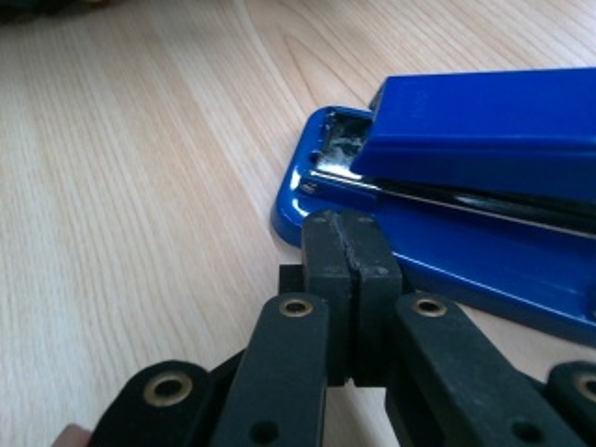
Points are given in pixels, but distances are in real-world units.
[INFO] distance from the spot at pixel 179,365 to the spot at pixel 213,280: 51 mm
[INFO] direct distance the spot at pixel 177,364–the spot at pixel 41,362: 60 mm
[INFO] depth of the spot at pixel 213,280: 111 mm
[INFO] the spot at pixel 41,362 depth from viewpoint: 100 mm
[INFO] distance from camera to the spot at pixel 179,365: 61 mm
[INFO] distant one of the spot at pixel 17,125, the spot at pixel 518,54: The spot at pixel 518,54
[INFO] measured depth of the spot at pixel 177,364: 61 mm
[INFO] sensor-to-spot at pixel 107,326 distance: 104 mm
